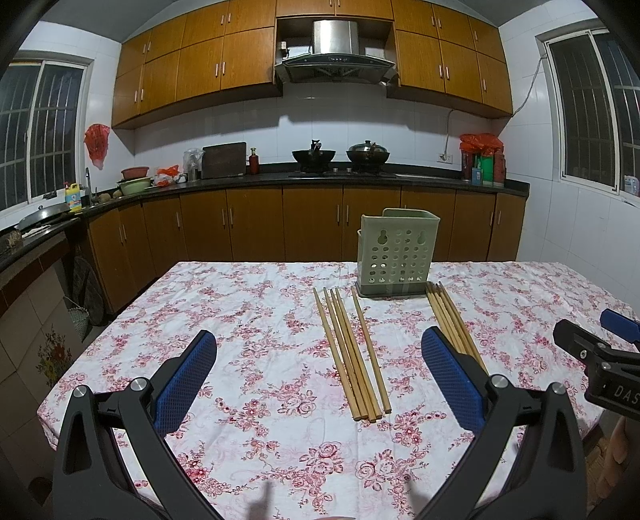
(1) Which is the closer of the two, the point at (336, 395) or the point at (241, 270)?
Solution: The point at (336, 395)
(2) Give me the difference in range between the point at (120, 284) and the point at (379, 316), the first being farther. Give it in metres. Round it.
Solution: 0.93 meters
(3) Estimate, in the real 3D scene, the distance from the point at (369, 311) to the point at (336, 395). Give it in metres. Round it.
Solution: 0.17 meters
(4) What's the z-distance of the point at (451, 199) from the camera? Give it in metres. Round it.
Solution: 1.48 meters
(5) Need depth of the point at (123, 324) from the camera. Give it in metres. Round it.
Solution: 0.30 meters
